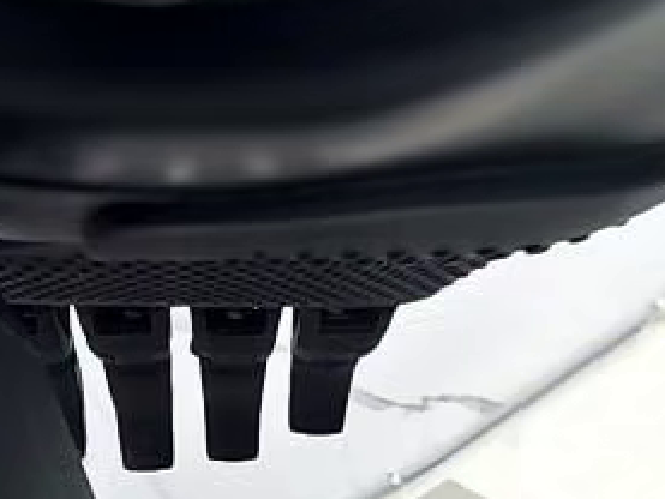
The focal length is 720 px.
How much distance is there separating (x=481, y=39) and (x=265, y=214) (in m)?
0.022

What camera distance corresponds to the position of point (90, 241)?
6.3cm

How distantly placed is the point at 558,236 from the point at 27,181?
0.049 meters

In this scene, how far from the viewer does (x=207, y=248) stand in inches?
2.66

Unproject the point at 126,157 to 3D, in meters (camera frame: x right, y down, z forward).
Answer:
(-0.016, -0.007, 0.056)

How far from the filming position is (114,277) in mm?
85

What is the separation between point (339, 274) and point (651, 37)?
43 mm

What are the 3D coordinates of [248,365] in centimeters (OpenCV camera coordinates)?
(-1.9, 2.6, 15.8)

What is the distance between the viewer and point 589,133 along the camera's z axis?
2.55 inches

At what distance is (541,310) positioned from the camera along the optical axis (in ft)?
1.852

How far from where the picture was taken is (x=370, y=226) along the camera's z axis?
0.224 ft

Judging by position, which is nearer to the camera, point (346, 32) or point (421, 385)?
point (346, 32)

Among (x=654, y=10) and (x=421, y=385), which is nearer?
(x=654, y=10)

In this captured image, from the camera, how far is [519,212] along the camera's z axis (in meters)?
0.069

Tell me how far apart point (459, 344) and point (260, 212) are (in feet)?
1.700

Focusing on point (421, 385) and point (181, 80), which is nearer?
point (181, 80)

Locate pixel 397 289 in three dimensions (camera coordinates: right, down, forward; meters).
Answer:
(0.008, 0.005, 0.097)

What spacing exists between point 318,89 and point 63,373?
0.094m

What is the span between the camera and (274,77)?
5.4cm

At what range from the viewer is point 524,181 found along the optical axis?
0.067m

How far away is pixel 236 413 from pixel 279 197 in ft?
0.391
